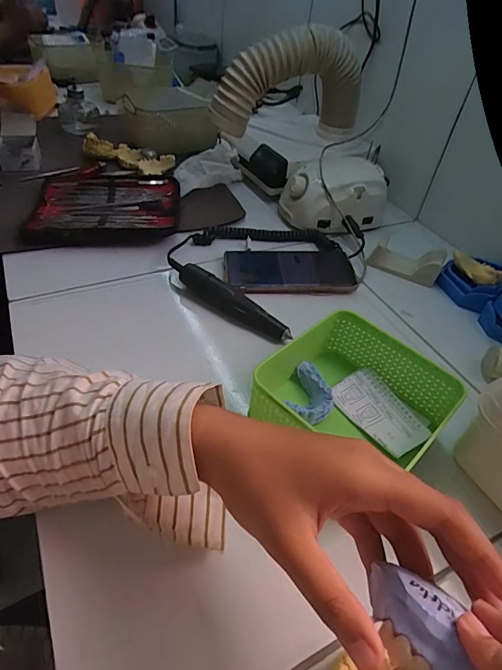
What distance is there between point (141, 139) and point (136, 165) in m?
0.145

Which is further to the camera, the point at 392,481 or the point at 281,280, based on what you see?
the point at 281,280

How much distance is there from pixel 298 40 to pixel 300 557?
599 mm

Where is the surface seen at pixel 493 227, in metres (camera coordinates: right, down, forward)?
(0.371, -0.164, 0.626)

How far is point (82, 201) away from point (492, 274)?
1.784 ft

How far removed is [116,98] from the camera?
0.885 meters

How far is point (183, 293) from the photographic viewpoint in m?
0.479

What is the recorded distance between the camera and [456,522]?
0.562 ft

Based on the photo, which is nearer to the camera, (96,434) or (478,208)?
(96,434)

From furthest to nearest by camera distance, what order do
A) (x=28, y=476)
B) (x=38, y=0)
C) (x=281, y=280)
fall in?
(x=38, y=0) → (x=281, y=280) → (x=28, y=476)

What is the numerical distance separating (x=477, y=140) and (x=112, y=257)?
0.514m

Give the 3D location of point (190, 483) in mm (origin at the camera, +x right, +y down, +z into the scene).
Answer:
(-31, 75, 208)

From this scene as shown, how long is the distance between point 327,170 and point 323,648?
1.737 feet

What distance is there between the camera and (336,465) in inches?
7.20

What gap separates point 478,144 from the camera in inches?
22.09

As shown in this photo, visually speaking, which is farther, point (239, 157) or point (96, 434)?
point (239, 157)

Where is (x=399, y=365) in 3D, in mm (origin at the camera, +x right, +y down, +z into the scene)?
(133, 27, 366)

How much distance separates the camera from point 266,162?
63.4cm

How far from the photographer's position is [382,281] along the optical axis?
0.531m

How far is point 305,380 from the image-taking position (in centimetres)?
37.5

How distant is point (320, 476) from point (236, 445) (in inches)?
1.69

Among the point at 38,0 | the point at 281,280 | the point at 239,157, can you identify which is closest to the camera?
the point at 281,280

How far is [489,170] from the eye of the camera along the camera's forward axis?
1.907 feet
